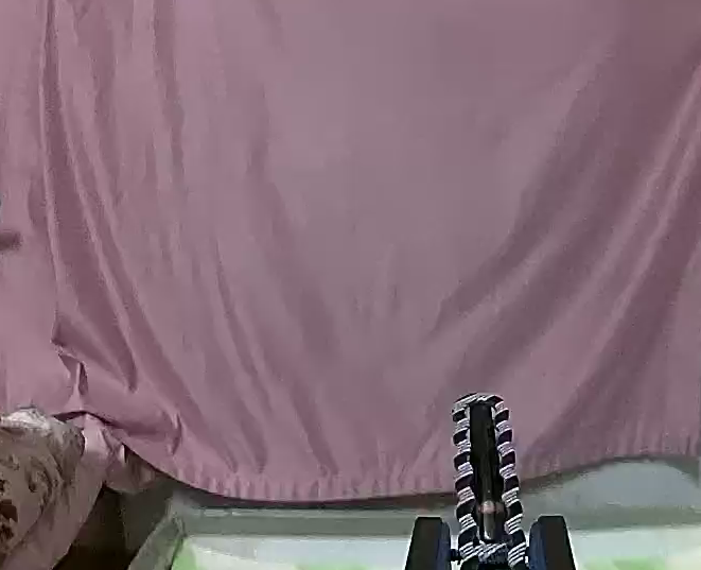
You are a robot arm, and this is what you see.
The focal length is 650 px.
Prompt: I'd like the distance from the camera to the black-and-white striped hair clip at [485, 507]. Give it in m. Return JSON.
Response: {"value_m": 0.116}

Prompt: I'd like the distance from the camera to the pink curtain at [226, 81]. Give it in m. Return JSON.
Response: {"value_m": 1.128}

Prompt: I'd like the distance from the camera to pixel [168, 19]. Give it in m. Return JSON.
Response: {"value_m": 1.104}

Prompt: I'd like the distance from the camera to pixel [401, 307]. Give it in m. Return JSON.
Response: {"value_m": 1.197}

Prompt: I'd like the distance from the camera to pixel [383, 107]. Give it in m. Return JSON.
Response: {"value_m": 1.130}

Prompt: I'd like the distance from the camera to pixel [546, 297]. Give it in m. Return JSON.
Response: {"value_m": 1.184}

